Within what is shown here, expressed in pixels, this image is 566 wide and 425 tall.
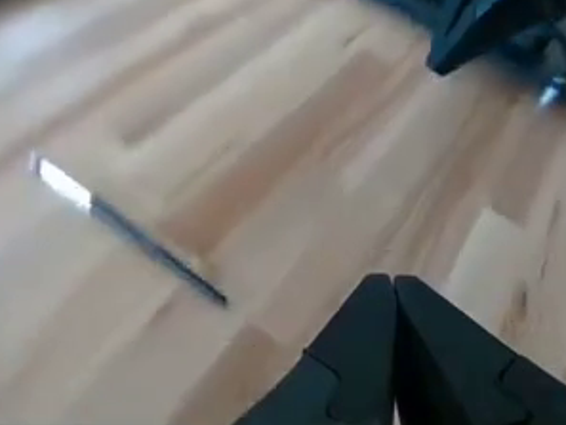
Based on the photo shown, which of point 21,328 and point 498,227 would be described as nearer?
point 21,328

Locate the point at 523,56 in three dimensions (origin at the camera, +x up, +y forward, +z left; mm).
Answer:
(152, 577, -233)

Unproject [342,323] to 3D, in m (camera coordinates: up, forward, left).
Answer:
(-0.015, 0.084, -0.008)

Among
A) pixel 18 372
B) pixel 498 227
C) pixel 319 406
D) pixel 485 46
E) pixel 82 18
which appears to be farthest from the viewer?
pixel 82 18

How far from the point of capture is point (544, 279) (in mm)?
423

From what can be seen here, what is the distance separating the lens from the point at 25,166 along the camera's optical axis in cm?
39.8

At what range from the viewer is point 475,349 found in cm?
7.4

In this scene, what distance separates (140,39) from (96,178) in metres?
0.15

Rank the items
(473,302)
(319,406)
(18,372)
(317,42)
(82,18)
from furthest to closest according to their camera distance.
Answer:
(317,42) > (82,18) > (473,302) > (18,372) > (319,406)

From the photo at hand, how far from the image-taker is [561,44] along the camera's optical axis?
0.56 m

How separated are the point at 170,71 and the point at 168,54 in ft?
0.07

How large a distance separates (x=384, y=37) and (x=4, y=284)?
402mm

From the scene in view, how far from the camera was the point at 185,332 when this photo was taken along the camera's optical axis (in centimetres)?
34.5

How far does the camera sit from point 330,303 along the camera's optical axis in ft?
1.23

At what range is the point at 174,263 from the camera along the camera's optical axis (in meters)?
0.37

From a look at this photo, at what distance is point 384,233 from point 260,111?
13.8cm

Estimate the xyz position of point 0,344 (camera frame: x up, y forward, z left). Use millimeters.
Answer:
(-65, 322, 139)

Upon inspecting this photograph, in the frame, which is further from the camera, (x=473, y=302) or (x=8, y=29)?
(x=8, y=29)

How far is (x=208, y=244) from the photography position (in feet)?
1.27

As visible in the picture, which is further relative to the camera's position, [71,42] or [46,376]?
[71,42]

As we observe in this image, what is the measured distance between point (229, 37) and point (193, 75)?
0.07 m

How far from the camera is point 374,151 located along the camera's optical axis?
0.47 metres

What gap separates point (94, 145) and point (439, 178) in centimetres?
25.1
